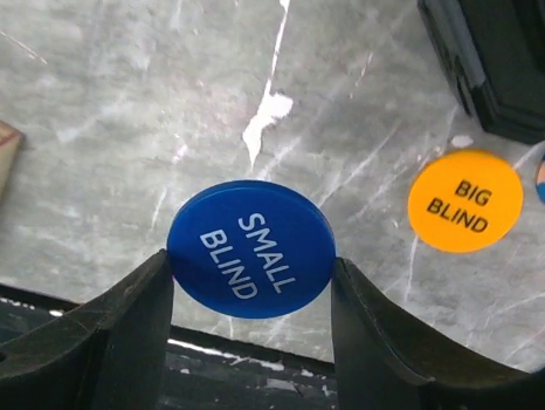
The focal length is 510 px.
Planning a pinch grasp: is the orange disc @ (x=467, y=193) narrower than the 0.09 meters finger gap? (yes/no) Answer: Yes
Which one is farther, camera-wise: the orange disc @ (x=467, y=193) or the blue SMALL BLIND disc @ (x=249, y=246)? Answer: The orange disc
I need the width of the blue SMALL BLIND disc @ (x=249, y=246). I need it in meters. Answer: 0.047 meters
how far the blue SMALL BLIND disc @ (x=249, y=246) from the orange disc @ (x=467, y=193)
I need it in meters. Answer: 0.121 meters
